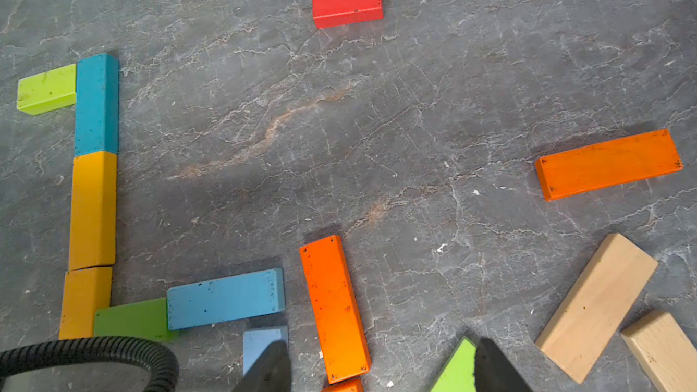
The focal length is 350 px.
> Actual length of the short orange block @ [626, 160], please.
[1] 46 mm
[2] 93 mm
2
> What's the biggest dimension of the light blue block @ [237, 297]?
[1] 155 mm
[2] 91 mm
2
